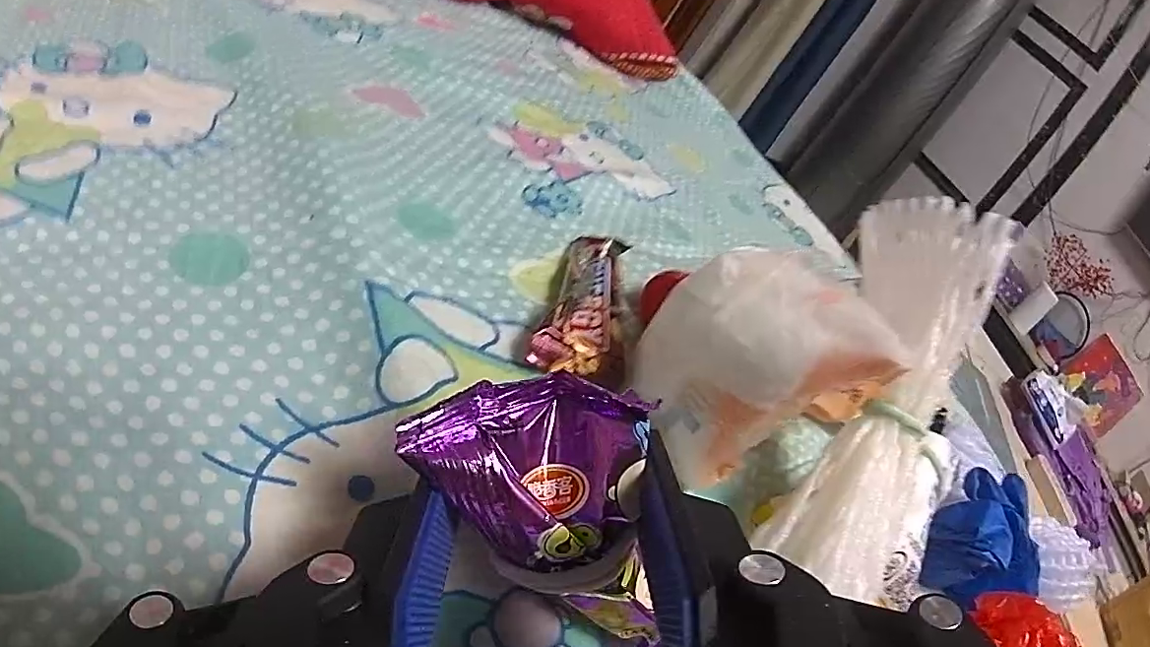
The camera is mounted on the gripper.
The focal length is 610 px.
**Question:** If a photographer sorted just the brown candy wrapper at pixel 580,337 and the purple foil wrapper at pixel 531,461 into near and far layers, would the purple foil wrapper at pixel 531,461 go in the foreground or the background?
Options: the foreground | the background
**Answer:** the foreground

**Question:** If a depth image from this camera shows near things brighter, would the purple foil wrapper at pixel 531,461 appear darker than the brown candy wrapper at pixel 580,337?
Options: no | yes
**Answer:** no

